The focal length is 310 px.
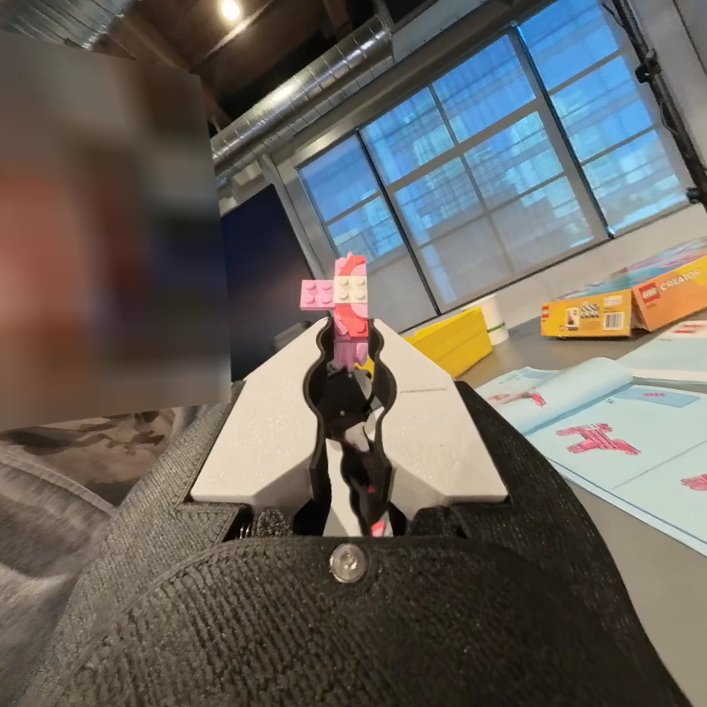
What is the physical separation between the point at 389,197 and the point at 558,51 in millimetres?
1773

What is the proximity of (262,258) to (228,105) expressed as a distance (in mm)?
2033

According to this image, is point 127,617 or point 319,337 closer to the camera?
point 127,617

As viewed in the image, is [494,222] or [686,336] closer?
[686,336]

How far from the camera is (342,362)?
148mm

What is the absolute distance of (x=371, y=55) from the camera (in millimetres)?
2222

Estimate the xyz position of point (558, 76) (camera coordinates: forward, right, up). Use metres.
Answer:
(2.626, 1.753, 2.375)

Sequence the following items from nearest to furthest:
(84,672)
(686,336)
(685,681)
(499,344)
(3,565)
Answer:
(84,672), (685,681), (3,565), (686,336), (499,344)

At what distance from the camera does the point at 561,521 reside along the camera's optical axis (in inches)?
2.36

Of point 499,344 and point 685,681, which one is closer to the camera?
point 685,681

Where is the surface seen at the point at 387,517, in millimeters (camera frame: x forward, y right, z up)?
(258, 28, -136)

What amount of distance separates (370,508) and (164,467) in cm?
23.0

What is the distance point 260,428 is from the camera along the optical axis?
80mm

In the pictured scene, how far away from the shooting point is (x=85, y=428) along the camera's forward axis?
30.5cm

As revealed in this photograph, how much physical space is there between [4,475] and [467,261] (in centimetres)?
322.2

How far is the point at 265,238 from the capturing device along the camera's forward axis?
5.714 ft

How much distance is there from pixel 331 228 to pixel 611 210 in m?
2.53

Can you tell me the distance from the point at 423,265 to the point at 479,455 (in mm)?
3210

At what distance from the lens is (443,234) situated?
300.7 centimetres

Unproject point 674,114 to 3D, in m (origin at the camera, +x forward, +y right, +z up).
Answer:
(0.673, 0.701, 0.522)

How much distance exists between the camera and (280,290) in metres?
1.76

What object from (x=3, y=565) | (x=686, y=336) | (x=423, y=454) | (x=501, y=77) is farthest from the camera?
(x=501, y=77)

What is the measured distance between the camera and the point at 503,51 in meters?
2.69
